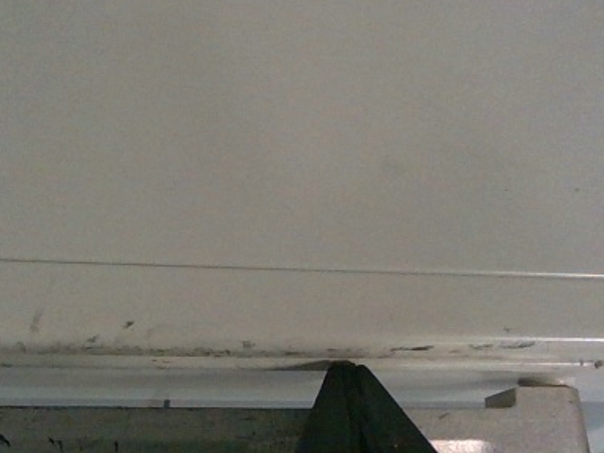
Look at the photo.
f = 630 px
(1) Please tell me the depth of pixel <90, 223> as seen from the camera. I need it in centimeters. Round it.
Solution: 9 cm.
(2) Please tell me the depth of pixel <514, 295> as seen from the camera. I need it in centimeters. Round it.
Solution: 9 cm.
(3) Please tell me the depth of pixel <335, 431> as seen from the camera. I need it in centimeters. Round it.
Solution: 8 cm.
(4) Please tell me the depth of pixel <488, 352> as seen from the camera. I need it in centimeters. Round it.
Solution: 9 cm.
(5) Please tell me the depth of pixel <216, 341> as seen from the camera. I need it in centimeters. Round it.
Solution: 8 cm.
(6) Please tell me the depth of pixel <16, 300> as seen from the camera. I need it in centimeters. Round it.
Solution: 8 cm.
